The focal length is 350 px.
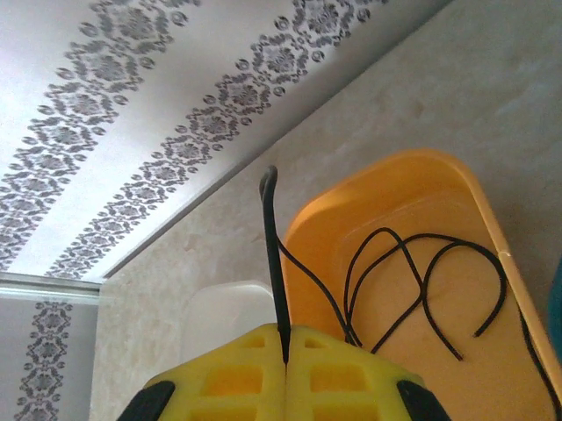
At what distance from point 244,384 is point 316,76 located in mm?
378

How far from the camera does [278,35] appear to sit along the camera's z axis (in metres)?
0.344

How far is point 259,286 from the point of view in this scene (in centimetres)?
31.2

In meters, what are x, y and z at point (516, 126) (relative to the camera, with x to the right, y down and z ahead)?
(0.176, -0.065, 0.255)

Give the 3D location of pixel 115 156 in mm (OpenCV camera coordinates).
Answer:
(-219, -77, 455)

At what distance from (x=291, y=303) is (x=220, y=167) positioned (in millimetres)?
284

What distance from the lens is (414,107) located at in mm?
320

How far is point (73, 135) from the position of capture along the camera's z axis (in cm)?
41.3

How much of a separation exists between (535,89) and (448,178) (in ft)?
0.310

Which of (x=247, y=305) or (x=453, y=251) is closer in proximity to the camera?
(x=453, y=251)

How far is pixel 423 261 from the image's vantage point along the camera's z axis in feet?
0.898

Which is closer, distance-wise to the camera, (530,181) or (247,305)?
(530,181)

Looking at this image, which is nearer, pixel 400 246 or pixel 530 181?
pixel 530 181

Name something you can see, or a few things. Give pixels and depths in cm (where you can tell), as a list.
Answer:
- black cable (274, 254)
- orange tray (412, 174): 26.0 cm

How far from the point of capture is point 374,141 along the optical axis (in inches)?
13.45

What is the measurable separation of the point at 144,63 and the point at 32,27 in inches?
3.68

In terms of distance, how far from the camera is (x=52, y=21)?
0.985 feet

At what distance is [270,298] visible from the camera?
376mm
